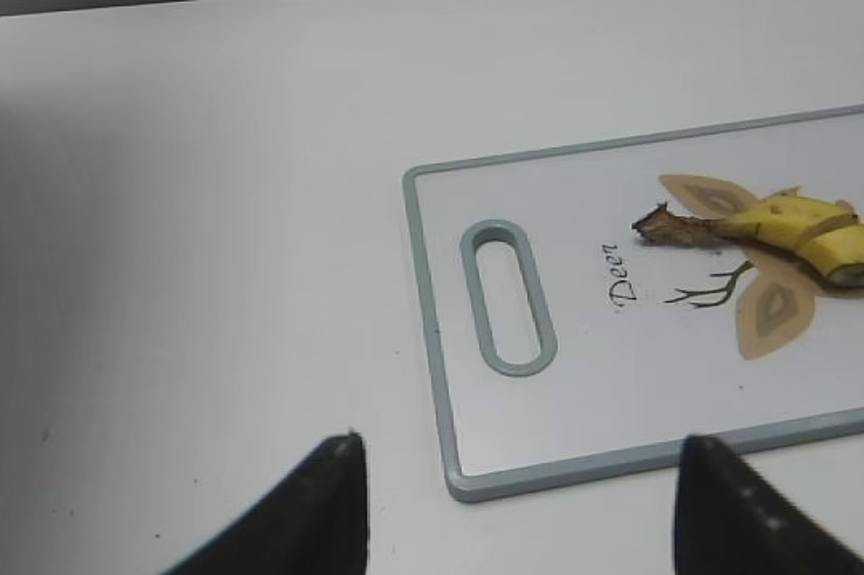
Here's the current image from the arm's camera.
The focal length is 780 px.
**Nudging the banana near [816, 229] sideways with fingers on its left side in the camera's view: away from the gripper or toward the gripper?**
away from the gripper

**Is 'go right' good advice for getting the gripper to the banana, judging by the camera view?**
yes

